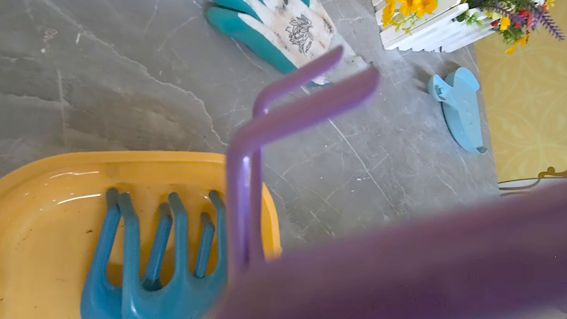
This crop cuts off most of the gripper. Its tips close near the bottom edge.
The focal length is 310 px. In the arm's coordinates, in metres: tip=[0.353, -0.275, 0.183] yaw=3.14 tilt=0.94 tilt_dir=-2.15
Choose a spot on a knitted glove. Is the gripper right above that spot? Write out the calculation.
Knitted glove: at (269, 5)
Going straight down, the gripper lands at: (172, 265)
Offset right in the image ≈ 0.074 m
Offset up in the image ≈ 0.230 m
Image right, in the arm's axes = (cos(yaw), sin(yaw)) = (cos(3.14), sin(3.14)) = (-1.000, 0.002)
Image up, in the arm's axes = (-sin(yaw), cos(yaw)) = (-0.002, -1.000)
Move = offset right * image right + offset up * image up = 0.074 * (-1.000, 0.002) + 0.230 * (-0.002, -1.000) = (-0.074, -0.230) m
Goal = tip + move = (0.353, -0.275) + (-0.074, -0.230) = (0.279, -0.505) m
Length of the move = sqrt((-0.074)^2 + (-0.230)^2) = 0.242 m
Lined up (within 0.02 m)? 0.242 >= 0.02, so no
